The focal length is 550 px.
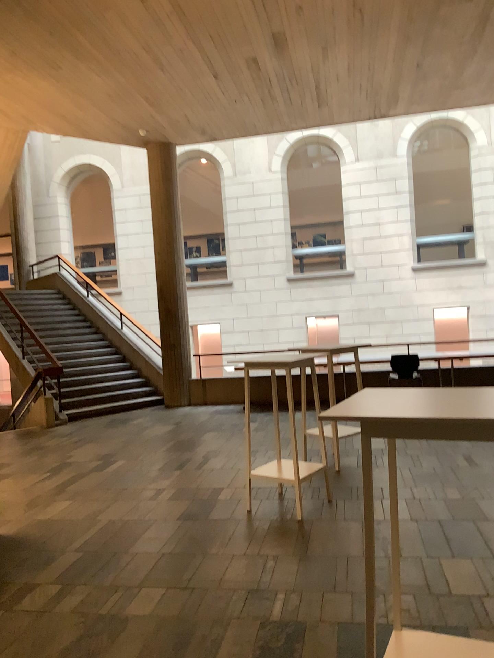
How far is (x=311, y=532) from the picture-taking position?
12.1ft

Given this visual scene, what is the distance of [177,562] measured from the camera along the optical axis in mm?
3361

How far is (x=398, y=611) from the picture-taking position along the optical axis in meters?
2.61

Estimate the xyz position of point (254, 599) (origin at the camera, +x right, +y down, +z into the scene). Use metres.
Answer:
(0.04, 1.42, 2.87)

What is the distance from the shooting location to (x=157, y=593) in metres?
3.00

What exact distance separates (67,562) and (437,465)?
10.6 feet

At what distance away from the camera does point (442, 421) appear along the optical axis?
1507 millimetres

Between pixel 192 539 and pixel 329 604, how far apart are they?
3.98 feet

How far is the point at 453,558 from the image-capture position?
3.19 meters

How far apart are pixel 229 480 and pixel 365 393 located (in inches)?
131

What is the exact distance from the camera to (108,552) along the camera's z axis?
3586 mm

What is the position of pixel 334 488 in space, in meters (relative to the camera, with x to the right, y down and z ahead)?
(0.72, 1.35, 4.59)

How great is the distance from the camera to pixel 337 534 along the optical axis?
362cm

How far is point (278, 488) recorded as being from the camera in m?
4.61

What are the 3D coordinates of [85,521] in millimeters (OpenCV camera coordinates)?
(-1242, 1484, 4180)
